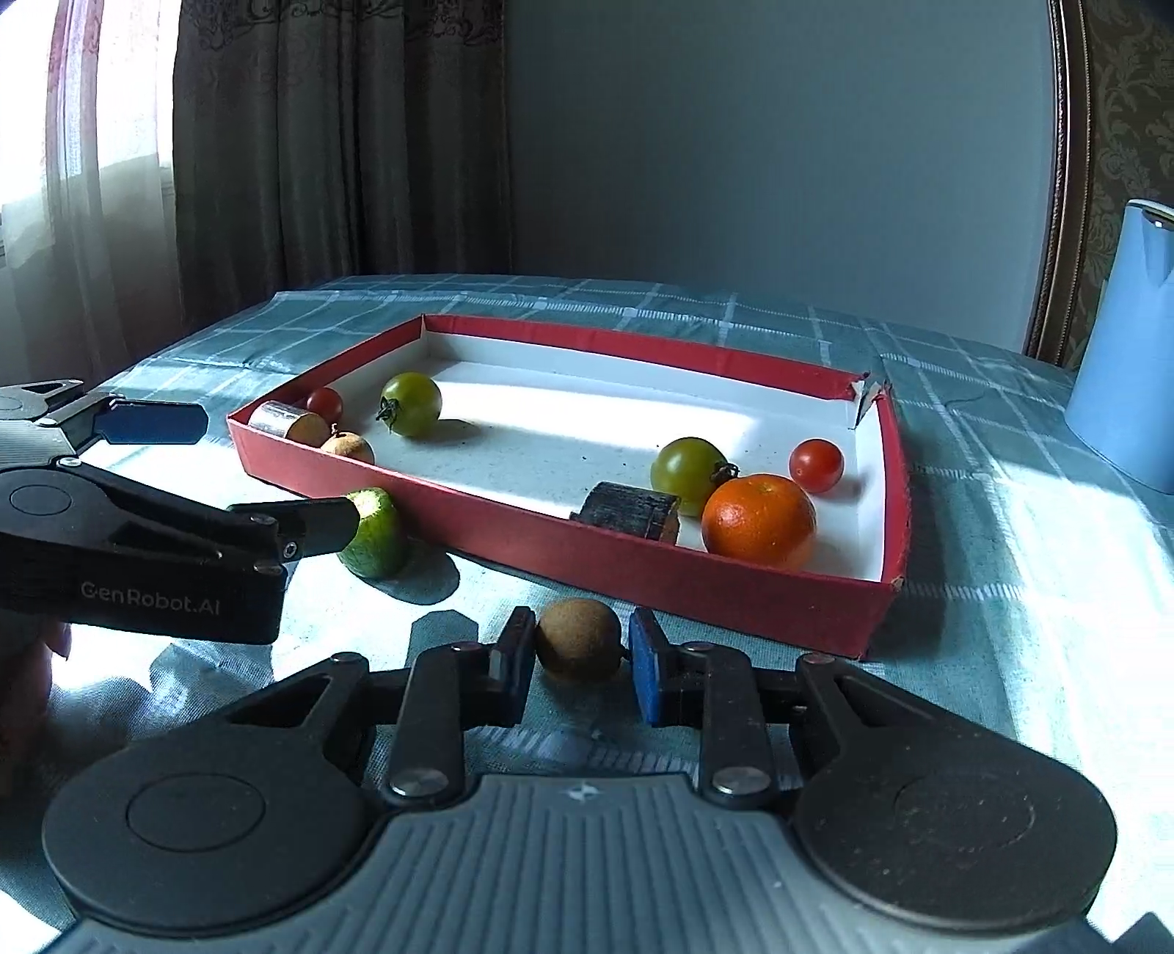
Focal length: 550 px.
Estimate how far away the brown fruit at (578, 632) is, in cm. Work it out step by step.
Actual span ≈ 2.1 cm
Opposite edges: (578, 598), (578, 681)
Span in pixels = 681 − 598 = 83 px
Distance = focal length × actual span / span in pixels = 550 × 2.1 / 83 = 13.9 cm
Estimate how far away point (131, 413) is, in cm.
16.6
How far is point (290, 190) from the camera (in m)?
0.77
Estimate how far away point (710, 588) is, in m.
0.17
